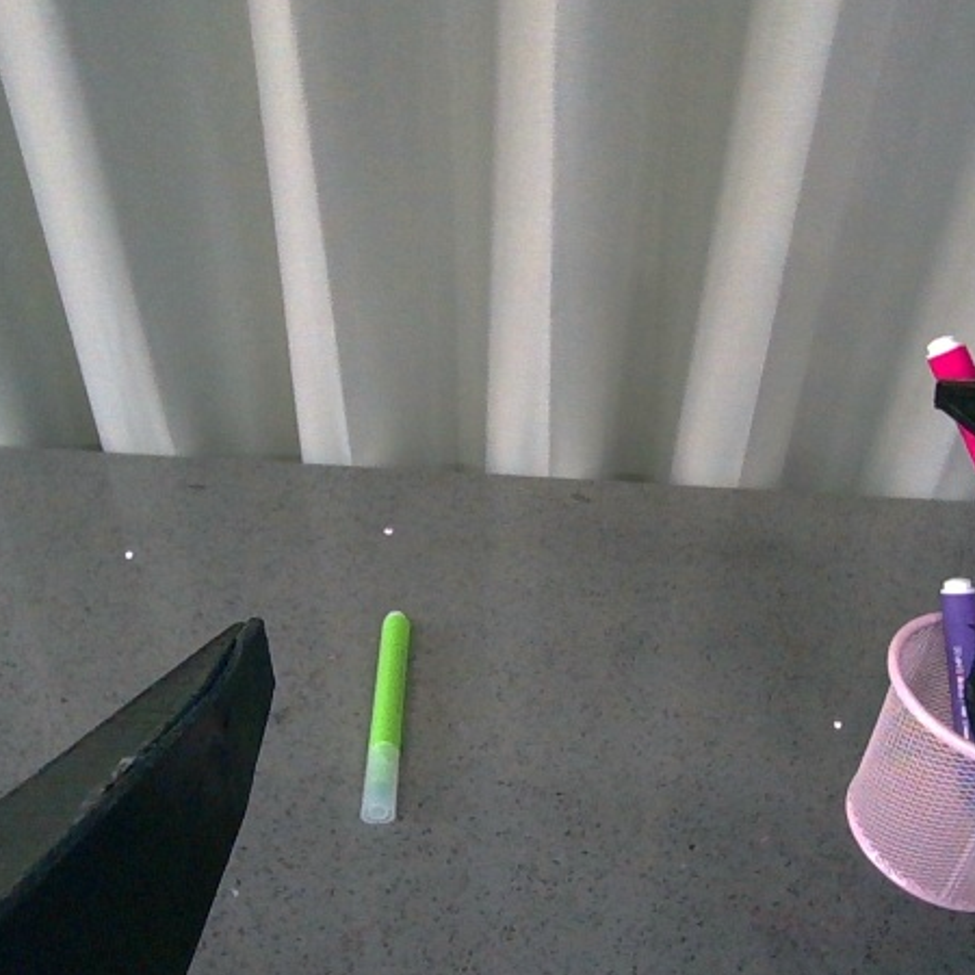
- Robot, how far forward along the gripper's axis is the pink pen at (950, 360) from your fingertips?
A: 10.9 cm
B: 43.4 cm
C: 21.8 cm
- C
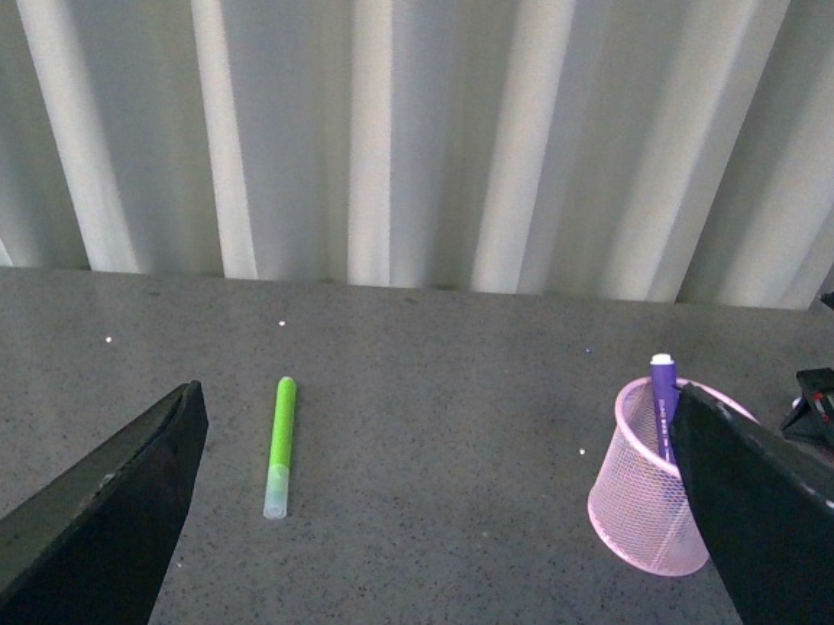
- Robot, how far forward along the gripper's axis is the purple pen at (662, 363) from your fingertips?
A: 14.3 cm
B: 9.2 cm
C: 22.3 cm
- C
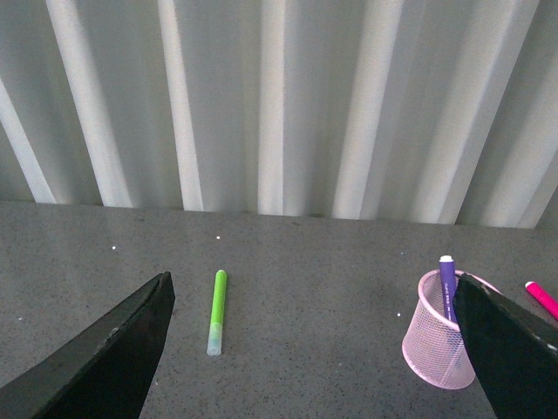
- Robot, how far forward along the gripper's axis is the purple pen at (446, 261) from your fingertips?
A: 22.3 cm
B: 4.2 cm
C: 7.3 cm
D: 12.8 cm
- A
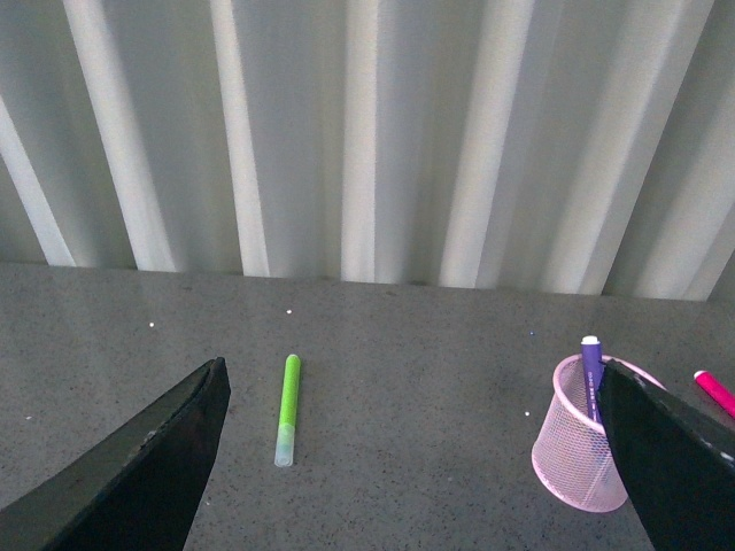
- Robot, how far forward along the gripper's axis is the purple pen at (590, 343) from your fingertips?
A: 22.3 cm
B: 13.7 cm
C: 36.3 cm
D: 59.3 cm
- A
